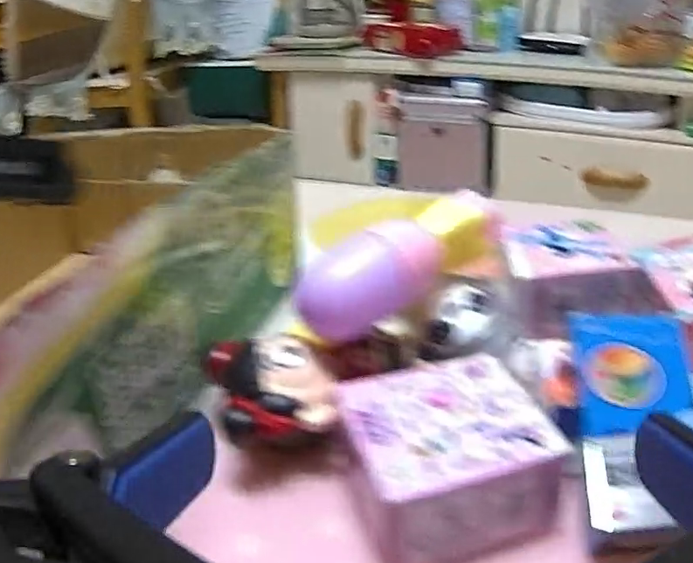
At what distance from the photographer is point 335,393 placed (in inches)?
9.96

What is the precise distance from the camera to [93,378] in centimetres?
23.5

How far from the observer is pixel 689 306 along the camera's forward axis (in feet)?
0.959

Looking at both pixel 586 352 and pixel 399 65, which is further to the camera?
pixel 399 65

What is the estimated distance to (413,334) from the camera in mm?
298

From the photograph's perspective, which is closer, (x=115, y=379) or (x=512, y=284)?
(x=115, y=379)

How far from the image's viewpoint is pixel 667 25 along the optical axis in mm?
1106

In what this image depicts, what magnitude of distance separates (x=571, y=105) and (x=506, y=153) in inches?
7.08

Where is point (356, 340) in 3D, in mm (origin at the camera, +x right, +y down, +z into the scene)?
(4, 24, 271)

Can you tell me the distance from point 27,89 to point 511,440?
1.778 meters

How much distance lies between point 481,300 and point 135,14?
56.83 inches

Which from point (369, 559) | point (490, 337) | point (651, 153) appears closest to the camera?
point (369, 559)

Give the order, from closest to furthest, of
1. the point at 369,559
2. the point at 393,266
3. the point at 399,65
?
the point at 369,559
the point at 393,266
the point at 399,65

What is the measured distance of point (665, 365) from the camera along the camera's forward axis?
0.236 m

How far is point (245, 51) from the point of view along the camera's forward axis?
5.481 ft

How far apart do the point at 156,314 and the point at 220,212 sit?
0.061 metres

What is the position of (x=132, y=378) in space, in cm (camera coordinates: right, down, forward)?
(-8.9, 4.0, 25.9)

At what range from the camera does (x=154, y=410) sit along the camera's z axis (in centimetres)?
27.5

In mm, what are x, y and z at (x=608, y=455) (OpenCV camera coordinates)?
(93, 64, 216)

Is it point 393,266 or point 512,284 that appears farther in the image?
point 512,284

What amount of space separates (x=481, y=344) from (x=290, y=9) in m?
1.472

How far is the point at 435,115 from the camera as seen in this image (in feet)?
4.451

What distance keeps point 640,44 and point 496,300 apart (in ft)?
3.616
